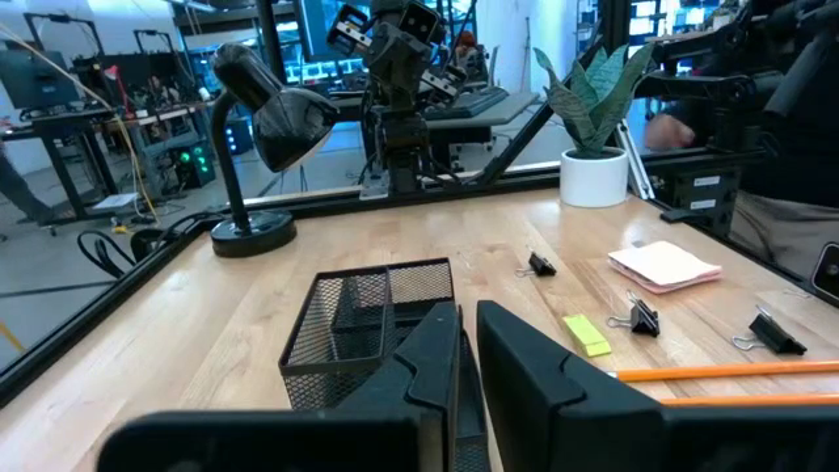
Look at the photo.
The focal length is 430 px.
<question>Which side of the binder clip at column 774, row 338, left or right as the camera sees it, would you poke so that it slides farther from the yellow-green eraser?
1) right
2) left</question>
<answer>2</answer>
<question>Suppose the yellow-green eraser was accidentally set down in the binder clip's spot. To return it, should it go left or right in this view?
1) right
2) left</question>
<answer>2</answer>
